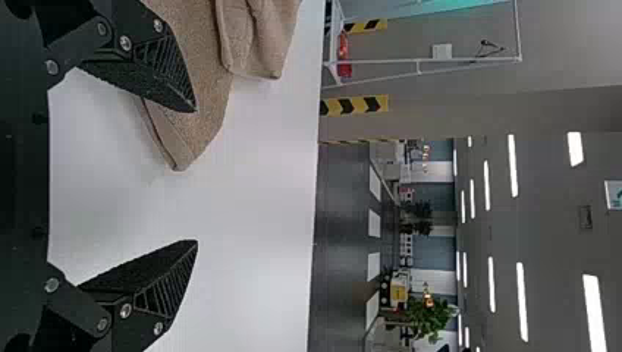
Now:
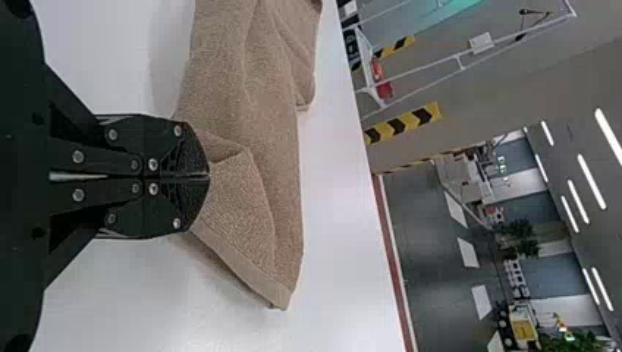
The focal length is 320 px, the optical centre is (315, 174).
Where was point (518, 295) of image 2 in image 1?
[403, 263]
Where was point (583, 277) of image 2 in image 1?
[454, 258]
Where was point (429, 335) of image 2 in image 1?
[322, 291]
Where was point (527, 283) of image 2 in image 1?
[413, 255]
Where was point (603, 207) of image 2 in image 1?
[488, 208]
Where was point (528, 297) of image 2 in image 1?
[410, 266]
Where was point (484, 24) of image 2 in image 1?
[450, 34]
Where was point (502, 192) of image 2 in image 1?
[418, 176]
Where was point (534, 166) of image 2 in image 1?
[450, 159]
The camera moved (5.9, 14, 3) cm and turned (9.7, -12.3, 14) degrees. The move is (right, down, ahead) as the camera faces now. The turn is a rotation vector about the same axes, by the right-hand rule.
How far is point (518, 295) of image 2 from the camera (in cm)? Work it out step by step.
Match in image 1: (403, 263)
Lens distortion: small
Corrected for the turn = (403, 263) rotated by (-9.7, 12.3, -14) degrees = (521, 299)
Disparity in y = 299 - 295 = 4 px, too small to triangulate
Depth ≈ 1233.9 cm
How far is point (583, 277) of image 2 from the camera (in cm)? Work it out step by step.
Match in image 1: (454, 258)
Lens distortion: small
Corrected for the turn = (454, 258) rotated by (-9.7, 12.3, -14) degrees = (585, 282)
Disparity in y = 282 - 277 = 5 px, too small to triangulate
Depth ≈ 1146.5 cm
